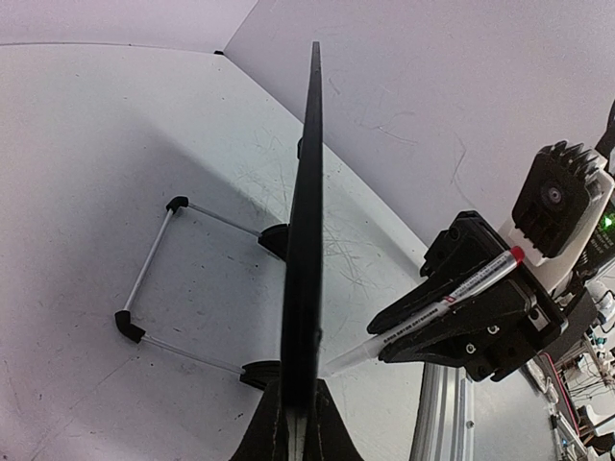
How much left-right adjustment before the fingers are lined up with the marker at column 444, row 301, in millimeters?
70 millimeters to the right to line up with the marker at column 444, row 301.
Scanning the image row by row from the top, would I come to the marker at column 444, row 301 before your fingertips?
Yes.
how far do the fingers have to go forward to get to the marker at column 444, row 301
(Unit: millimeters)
Something like 54 millimeters.
